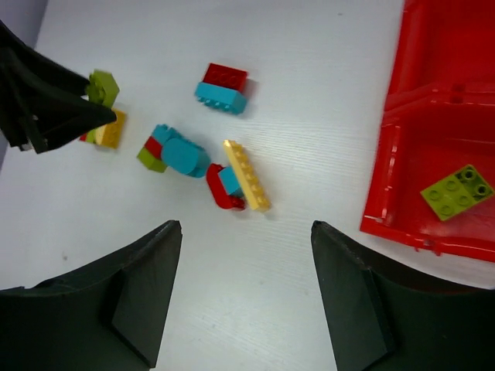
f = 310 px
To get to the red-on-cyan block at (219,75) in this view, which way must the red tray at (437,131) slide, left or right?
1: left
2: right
1
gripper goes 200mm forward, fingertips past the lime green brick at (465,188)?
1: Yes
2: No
1
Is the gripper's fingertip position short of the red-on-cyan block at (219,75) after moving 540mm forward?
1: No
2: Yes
1
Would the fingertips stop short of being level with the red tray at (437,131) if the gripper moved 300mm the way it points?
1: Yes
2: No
2
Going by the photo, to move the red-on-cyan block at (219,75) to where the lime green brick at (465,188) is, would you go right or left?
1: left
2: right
2
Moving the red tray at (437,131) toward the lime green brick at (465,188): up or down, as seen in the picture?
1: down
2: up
1
